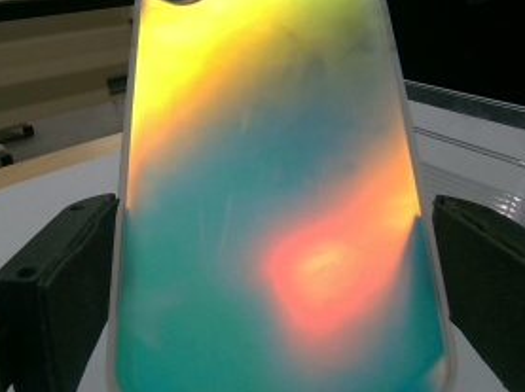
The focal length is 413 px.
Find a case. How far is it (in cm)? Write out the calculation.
Position in the image: (273, 205)
Edges: (119, 193), (418, 193)
Apparent span = 418 − 119 = 299 px
Physical span ≈ 6.3 cm
Distance = focal length × physical span ÷ apparent span = 413 × 6.3 ÷ 299 = 8.7 cm
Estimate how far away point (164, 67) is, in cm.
9.8
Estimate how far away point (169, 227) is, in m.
0.085
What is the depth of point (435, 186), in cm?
29.9
